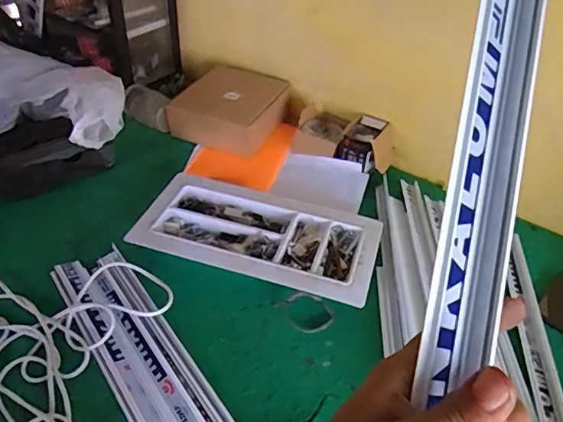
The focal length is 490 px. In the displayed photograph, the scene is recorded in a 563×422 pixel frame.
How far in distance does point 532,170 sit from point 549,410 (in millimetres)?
553

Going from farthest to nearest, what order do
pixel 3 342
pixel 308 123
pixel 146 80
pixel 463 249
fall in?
1. pixel 146 80
2. pixel 308 123
3. pixel 3 342
4. pixel 463 249

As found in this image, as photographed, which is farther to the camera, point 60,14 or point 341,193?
point 60,14

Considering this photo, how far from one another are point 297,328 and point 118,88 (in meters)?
0.673

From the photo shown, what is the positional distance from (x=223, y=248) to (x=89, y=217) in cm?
29.5

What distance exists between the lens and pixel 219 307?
934mm

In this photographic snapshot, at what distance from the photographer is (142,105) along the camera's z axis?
1321mm

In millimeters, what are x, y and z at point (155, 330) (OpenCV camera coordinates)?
(-219, 208, 855)

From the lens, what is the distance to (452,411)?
0.752 feet

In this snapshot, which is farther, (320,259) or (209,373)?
(320,259)

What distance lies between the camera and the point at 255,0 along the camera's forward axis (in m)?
1.419

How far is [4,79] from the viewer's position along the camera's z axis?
1.055 meters

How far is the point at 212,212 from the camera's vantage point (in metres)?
1.079

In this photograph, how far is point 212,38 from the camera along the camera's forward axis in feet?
5.027

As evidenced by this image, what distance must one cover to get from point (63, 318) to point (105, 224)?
0.786 feet

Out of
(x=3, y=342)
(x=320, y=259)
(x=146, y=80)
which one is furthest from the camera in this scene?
(x=146, y=80)

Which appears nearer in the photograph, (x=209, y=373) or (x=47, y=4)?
(x=209, y=373)

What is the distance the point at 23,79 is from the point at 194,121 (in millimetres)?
401

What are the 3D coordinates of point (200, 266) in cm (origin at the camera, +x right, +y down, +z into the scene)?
(-16.0, 10.9, 96.8)

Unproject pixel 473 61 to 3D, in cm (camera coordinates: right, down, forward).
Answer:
(10.9, -8.5, 27.9)

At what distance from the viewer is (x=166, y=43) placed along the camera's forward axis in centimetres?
149.0

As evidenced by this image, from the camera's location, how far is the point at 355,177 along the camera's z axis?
1218 millimetres

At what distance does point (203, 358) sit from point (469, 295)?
2.217ft
